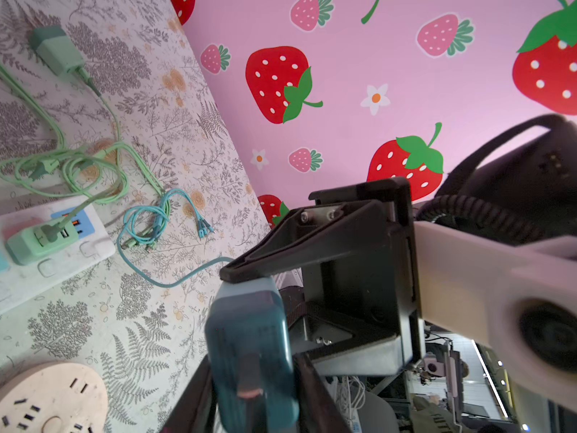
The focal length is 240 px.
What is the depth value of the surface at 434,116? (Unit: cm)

Close to 61.0 centimetres.

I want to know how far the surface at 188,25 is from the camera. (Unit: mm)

That's 658 millimetres.

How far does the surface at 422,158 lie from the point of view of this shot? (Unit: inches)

Looks like 25.6 inches.

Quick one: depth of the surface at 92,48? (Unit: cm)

It's 35.8 centimetres away.

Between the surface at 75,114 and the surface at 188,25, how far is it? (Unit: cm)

I get 49.9 centimetres.

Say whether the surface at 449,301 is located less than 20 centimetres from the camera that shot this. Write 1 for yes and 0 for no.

1

